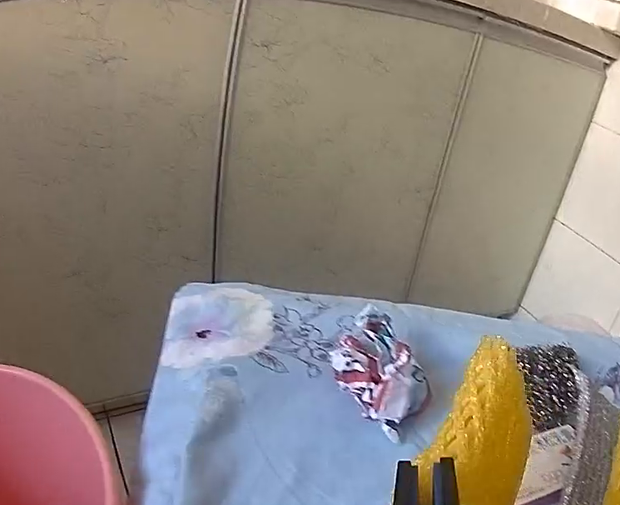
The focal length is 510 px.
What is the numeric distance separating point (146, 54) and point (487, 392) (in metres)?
0.603

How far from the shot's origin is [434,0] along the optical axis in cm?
71.3

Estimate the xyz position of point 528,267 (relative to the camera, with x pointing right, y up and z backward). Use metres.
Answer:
(0.523, -0.028, -1.162)

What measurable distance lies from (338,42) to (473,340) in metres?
0.498

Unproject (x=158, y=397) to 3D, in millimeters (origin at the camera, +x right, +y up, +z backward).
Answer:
(-97, -84, -301)

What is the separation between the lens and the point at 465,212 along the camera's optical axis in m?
0.975

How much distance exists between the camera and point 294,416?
30.1cm

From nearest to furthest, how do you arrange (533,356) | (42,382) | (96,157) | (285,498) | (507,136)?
1. (285,498)
2. (42,382)
3. (533,356)
4. (96,157)
5. (507,136)

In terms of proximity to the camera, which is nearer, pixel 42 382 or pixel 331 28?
pixel 42 382

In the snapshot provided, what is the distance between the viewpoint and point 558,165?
1022 millimetres

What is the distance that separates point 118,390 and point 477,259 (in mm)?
768

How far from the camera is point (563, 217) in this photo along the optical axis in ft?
3.561

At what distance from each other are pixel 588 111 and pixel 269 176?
710 mm

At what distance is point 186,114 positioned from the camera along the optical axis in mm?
662

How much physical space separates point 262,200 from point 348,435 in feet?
1.739

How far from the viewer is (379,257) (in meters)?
0.940

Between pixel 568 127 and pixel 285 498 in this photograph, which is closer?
pixel 285 498

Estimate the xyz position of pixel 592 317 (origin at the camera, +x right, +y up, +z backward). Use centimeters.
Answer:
(63.7, -13.5, -103.3)

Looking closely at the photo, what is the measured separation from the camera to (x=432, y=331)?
1.233 ft

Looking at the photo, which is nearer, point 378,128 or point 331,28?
point 331,28

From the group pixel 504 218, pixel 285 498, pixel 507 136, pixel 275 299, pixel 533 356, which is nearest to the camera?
pixel 285 498

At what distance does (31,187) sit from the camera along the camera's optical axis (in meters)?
0.605

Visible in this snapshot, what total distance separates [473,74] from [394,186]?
24.0 cm
